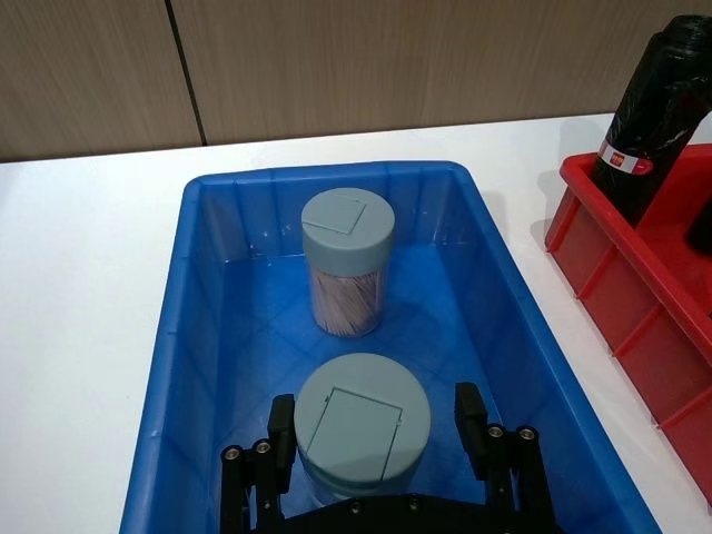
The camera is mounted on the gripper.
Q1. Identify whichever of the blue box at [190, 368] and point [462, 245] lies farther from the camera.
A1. Point [462, 245].

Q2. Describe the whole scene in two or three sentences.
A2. A blue plastic bin on a white surface holds two round containers with grey-green lids, and the farther one is filled with thin wooden sticks. Black gripper fingers reach in from the bottom, on either side of the nearer container. To the right is a red bin with a black, bottle-like object leaning in it, and a wood-grain panel stands behind.

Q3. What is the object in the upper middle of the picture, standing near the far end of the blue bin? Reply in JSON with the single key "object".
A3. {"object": "container of toothpicks"}

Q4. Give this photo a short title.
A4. Gripper Over a Blue Bin

